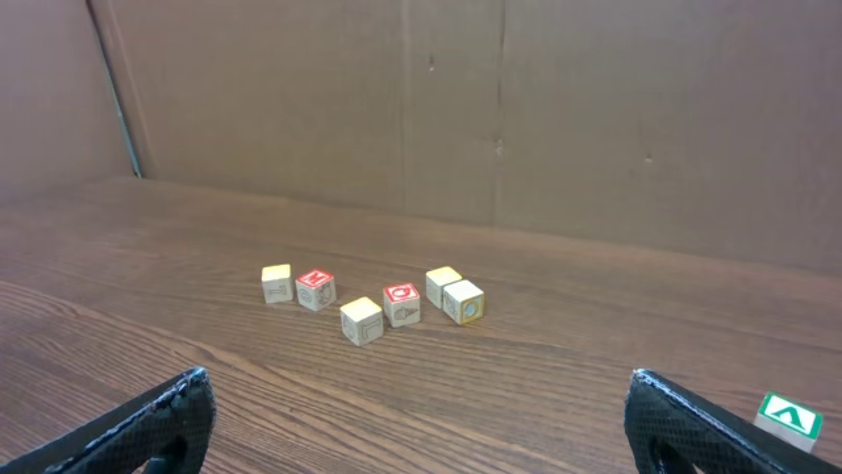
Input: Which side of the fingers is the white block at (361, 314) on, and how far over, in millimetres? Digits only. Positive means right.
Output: -54
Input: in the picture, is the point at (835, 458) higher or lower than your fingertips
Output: lower
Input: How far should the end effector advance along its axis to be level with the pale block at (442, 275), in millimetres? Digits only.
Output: 328
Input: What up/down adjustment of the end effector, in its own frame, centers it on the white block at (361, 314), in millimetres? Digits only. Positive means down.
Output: 161
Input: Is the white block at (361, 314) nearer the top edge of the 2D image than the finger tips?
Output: yes
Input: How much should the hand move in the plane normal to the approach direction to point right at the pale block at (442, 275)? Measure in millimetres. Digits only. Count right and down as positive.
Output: (25, 159)
